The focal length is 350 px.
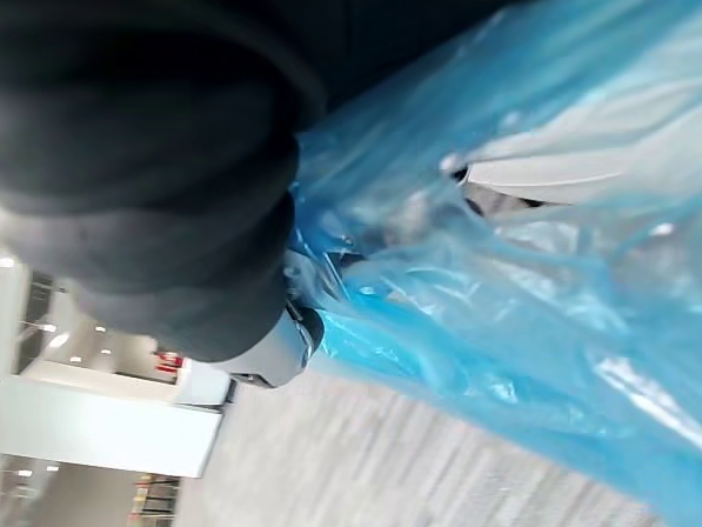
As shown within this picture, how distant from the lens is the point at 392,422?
121.4cm

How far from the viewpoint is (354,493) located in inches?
49.87

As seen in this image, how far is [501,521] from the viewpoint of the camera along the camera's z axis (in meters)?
0.775

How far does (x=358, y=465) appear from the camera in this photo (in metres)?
1.313

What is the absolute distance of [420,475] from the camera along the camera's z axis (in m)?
1.017

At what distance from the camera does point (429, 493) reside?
3.172ft

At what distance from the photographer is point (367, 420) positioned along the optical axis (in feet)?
4.449

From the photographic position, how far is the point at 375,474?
1.198 m

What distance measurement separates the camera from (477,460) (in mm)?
876
